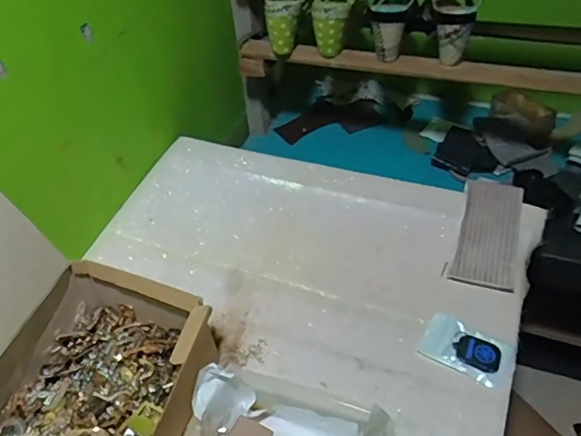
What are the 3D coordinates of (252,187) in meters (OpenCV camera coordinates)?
(-0.062, -0.049, 0.834)

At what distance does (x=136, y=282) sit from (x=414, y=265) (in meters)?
0.372

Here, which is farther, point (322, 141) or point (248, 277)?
point (322, 141)

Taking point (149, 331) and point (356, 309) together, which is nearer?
point (149, 331)

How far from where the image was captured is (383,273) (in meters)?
0.720

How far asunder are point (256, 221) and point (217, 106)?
39.0 centimetres

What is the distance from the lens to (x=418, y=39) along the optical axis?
3.416 feet

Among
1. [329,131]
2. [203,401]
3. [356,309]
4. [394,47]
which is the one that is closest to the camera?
[203,401]

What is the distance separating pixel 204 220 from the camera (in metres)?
0.797

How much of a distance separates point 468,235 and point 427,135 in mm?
398

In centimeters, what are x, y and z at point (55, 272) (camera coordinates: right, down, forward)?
(-28.0, 6.5, 60.0)

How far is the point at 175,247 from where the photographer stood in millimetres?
766

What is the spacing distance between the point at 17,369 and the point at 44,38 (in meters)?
0.401

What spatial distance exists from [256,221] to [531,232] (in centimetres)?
38.6

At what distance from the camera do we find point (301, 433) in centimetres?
57.1

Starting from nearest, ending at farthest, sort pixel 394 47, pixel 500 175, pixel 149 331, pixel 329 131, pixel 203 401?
1. pixel 203 401
2. pixel 149 331
3. pixel 394 47
4. pixel 500 175
5. pixel 329 131

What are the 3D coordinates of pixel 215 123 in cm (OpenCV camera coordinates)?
(-16.0, -20.0, 109.2)

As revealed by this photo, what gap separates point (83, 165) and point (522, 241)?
24.65 inches

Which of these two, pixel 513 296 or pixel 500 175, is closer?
pixel 513 296

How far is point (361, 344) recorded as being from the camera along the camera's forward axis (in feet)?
2.123

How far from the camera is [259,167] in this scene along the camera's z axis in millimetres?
852

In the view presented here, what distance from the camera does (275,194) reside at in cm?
82.1

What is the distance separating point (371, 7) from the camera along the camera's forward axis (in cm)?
82.8
